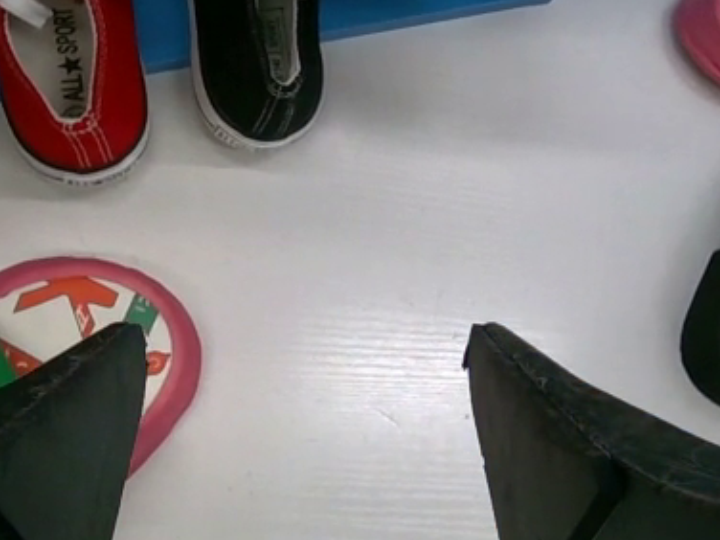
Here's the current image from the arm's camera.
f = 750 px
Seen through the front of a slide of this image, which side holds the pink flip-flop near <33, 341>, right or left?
Left.

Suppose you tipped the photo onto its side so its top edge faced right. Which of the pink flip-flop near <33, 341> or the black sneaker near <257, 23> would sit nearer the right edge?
The black sneaker.

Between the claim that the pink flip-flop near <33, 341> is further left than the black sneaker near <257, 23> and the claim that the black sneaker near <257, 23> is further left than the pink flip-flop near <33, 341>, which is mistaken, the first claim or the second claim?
The second claim.

